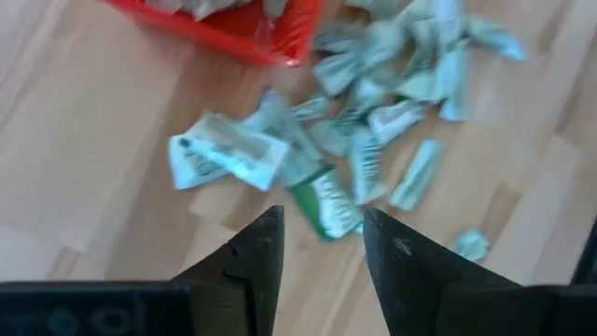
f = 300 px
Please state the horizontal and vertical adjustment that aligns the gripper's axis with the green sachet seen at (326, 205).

right by 0.3 in and down by 1.7 in

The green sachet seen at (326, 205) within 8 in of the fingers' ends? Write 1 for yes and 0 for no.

1

